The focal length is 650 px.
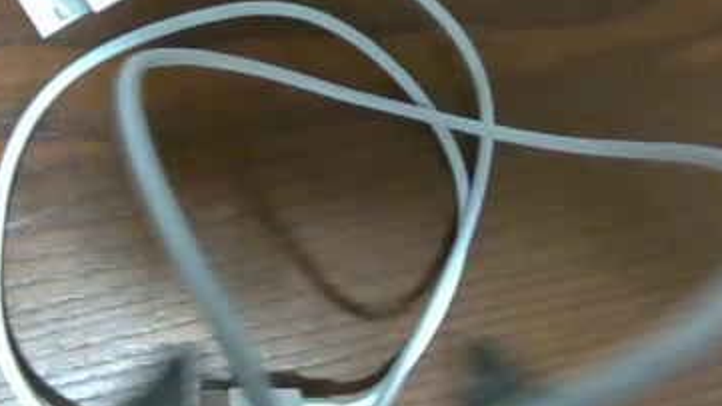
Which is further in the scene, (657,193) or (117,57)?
(657,193)

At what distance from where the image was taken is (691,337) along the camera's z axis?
0.179 metres

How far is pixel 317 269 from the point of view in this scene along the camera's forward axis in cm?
15.4

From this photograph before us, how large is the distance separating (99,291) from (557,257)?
11.1 cm

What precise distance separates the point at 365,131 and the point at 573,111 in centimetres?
5.4

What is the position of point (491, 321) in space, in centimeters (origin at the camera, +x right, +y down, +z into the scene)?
(3.2, 2.9, 16.5)

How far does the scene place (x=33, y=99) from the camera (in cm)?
13.8

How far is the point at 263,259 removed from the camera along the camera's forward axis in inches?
5.95

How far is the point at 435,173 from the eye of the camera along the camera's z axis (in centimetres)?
16.0

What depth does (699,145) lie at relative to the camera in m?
0.177

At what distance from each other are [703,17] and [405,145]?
0.089m

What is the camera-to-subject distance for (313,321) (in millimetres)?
154

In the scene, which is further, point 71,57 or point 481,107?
point 481,107

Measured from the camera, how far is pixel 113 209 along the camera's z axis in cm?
14.3

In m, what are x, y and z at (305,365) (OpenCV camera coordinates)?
(-0.013, 0.038, 0.154)

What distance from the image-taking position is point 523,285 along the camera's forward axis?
0.167 metres

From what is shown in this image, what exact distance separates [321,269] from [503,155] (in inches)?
2.10

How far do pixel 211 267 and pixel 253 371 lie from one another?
0.086 feet

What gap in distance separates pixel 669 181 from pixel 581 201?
26 millimetres

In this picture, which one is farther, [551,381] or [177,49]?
[551,381]

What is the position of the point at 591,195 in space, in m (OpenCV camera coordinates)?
(0.058, -0.002, 0.170)
